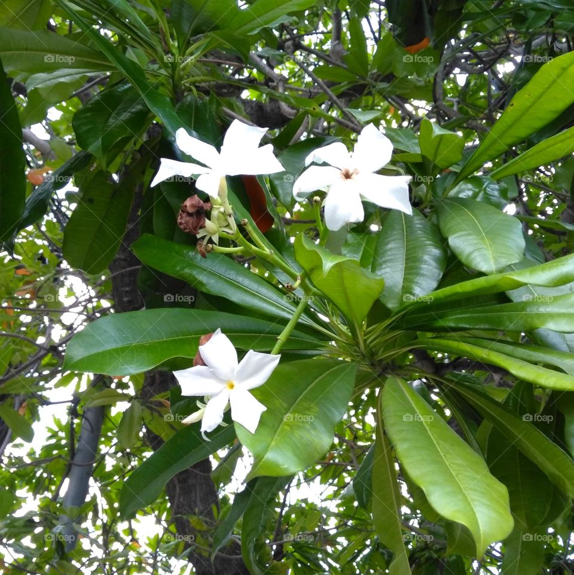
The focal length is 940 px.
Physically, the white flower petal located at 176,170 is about 0.032 meters in length.
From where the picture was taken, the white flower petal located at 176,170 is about 0.561 meters away.
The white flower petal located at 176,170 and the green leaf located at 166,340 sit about 0.109 meters from each other.
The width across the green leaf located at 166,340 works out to 0.037 meters.
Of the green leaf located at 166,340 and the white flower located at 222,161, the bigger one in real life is the green leaf.
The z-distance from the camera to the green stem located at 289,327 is 0.544 meters.
